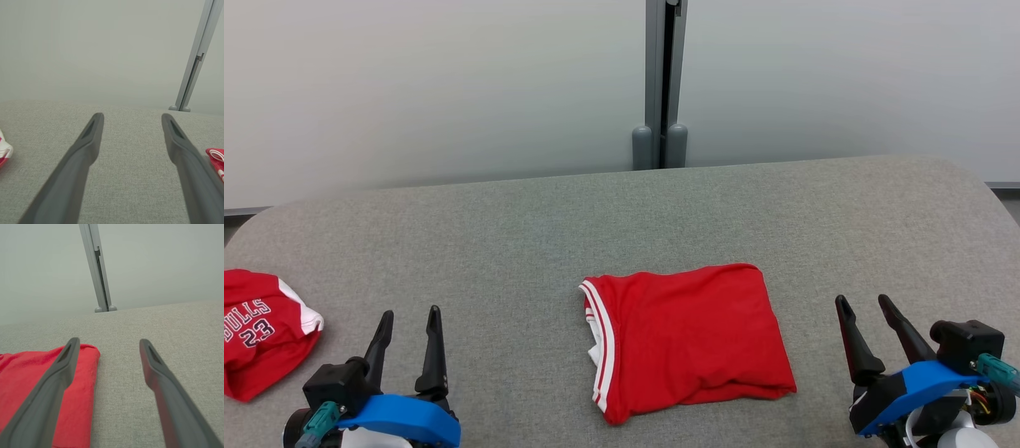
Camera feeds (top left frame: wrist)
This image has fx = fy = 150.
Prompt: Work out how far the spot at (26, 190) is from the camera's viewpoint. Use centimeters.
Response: 22.1 cm.

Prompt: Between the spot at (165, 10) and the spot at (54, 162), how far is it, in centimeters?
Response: About 61.3 cm.

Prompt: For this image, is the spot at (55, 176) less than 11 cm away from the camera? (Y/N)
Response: Y

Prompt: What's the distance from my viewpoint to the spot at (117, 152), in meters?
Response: 0.275 m or so.

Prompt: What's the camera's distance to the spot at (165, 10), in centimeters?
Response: The spot at (165, 10) sits about 53.6 cm away.

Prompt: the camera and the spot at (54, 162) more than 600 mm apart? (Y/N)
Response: N

